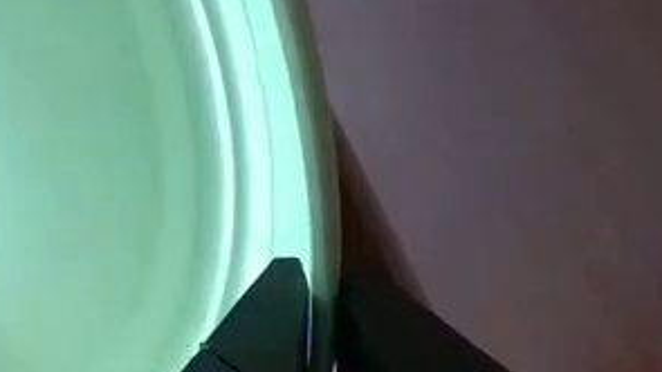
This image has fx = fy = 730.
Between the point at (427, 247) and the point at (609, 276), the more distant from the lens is the point at (427, 247).
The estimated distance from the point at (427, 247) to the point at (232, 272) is 27.0 cm.
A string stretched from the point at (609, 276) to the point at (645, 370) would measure 4.4 cm.
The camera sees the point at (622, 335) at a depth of 33.9 cm.
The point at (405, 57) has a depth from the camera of 37.8 cm.
